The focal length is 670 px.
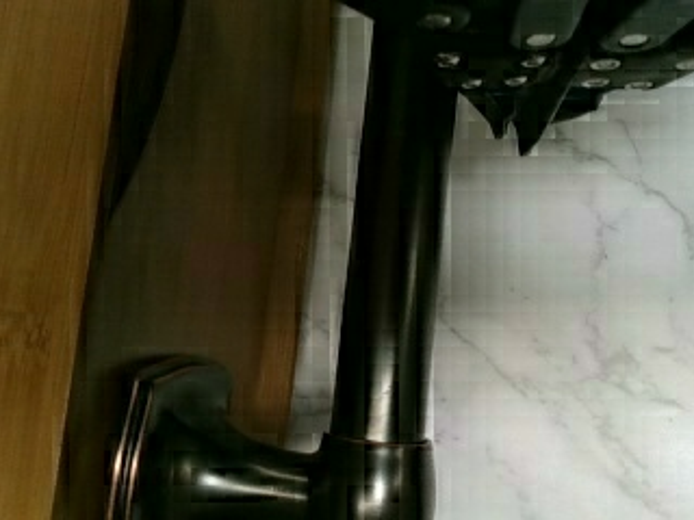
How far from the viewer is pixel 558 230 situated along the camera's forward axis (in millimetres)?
220

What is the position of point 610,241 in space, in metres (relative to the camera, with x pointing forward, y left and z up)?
(0.216, -0.087, 0.006)

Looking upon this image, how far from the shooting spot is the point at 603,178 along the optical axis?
21.9 centimetres

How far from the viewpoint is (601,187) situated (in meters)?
0.219

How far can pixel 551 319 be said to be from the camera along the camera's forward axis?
0.218 metres

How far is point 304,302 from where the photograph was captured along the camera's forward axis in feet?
0.751

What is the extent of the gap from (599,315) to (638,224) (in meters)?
0.033

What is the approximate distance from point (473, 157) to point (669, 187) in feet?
0.211

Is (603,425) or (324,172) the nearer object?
(603,425)

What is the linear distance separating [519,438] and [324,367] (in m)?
0.068

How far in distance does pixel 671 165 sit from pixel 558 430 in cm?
9.4

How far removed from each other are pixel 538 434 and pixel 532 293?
4.6 centimetres

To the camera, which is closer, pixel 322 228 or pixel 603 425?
pixel 603 425

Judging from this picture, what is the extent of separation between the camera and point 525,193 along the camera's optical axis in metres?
0.224

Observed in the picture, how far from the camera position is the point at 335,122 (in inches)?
9.26

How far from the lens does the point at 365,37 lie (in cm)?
23.7

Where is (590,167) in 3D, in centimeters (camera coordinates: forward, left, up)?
(22.0, -8.2, 3.1)

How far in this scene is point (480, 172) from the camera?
22.8cm

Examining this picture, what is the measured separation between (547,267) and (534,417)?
4.9cm

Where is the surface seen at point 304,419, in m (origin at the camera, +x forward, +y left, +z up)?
(0.227, 0.014, -0.054)
